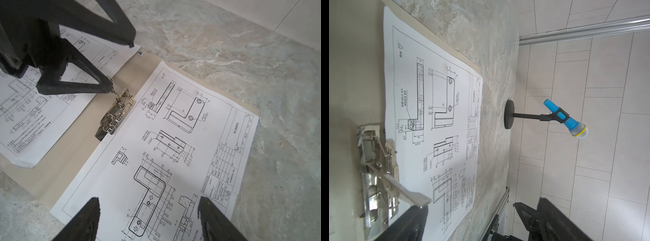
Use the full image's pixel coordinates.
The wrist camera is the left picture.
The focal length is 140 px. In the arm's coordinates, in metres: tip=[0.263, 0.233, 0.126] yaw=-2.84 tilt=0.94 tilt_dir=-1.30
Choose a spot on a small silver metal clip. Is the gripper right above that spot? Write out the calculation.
Small silver metal clip: pixel (116, 116)
Going straight down, the gripper lands at: (144, 201)
Gap right in the image ≈ -0.050 m
Gap up in the image ≈ 0.122 m
Image right, in the arm's axes = (cos(yaw), sin(yaw)) = (cos(-2.84), sin(-2.84)) = (-0.955, -0.297)
Image up, in the arm's axes = (-sin(yaw), cos(yaw)) = (0.297, -0.955)
Move = gap right × image right + gap up × image up = -0.050 × (-0.955, -0.297) + 0.122 × (0.297, -0.955) = (0.084, -0.102) m
Goal = tip + move = (0.263, 0.233) + (0.084, -0.102) = (0.347, 0.131) m
Distance to move = √(0.084² + (-0.102)²) = 0.132 m
Lined up (within 0.02 m)? 0.132 ≥ 0.02, so no
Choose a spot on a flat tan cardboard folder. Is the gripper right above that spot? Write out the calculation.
Flat tan cardboard folder: pixel (59, 170)
Going straight down, the gripper lands at: (144, 201)
Gap right in the image ≈ -0.124 m
Gap up in the image ≈ 0.038 m
Image right, in the arm's axes = (cos(yaw), sin(yaw)) = (cos(-2.84), sin(-2.84)) = (-0.955, -0.297)
Image up, in the arm's axes = (-sin(yaw), cos(yaw)) = (0.297, -0.955)
Move = gap right × image right + gap up × image up = -0.124 × (-0.955, -0.297) + 0.038 × (0.297, -0.955) = (0.130, 0.001) m
Goal = tip + move = (0.263, 0.233) + (0.130, 0.001) = (0.393, 0.234) m
Distance to move = √(0.130² + 0.001²) = 0.130 m
Lined up (within 0.02 m)? 0.130 ≥ 0.02, so no
